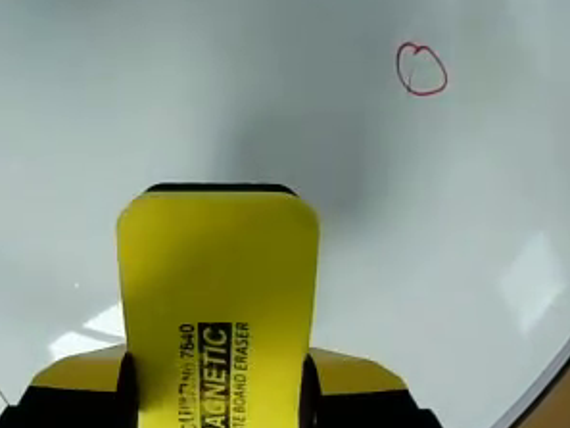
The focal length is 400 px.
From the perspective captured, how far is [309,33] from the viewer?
0.764 feet

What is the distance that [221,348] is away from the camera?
0.312 ft

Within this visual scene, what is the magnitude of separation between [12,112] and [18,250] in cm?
8.4

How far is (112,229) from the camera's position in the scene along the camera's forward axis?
208mm

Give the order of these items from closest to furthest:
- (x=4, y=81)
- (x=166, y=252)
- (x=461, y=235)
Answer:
(x=166, y=252) → (x=4, y=81) → (x=461, y=235)

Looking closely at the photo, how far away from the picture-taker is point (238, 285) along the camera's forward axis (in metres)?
0.09

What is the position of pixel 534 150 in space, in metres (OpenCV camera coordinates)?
(0.195, -0.043, 0.267)

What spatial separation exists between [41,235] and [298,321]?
175 mm

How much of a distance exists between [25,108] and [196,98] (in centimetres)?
10.5

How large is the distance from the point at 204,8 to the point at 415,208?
179mm

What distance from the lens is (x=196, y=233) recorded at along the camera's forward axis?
0.09 meters

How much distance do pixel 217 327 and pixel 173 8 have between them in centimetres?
20.1

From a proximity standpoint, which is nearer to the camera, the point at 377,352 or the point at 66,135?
the point at 66,135

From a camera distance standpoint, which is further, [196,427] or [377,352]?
[377,352]

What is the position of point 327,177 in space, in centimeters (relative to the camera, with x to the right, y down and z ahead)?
(2.5, -2.1, 23.3)

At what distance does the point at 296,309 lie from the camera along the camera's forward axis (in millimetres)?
96

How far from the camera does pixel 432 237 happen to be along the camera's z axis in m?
0.25

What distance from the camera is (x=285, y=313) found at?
95mm

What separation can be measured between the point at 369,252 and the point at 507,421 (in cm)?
20.3

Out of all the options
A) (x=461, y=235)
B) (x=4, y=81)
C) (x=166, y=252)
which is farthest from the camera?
(x=461, y=235)

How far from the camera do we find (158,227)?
90 millimetres

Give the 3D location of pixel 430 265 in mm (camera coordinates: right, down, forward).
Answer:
(94, 34, 246)

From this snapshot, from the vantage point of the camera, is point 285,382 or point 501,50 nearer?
point 285,382
